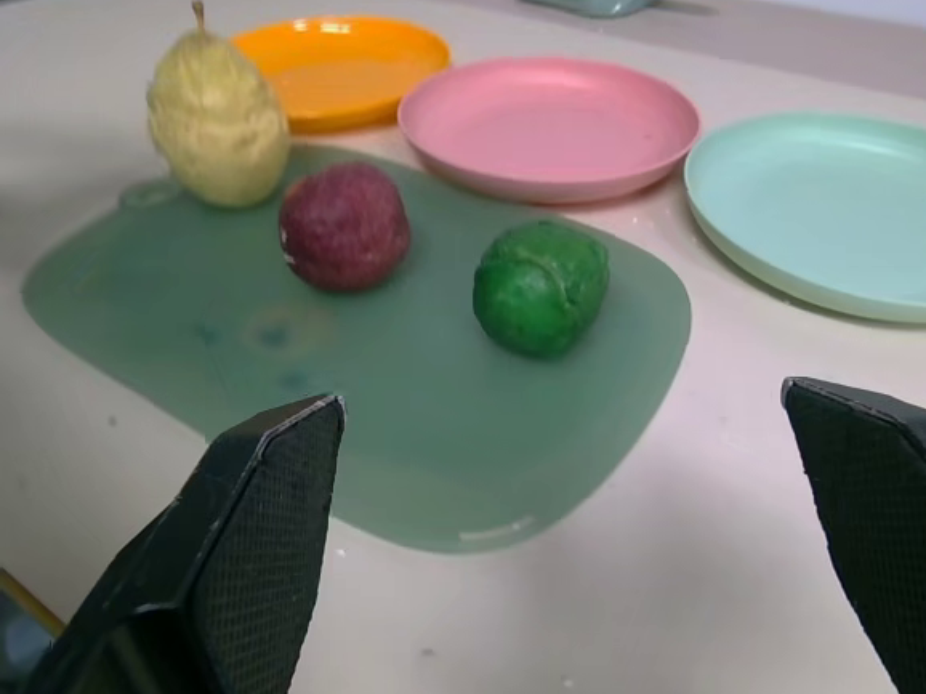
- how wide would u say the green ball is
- 1.9 inches
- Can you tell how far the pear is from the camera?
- 12.0 inches
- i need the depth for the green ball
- 9.3 inches
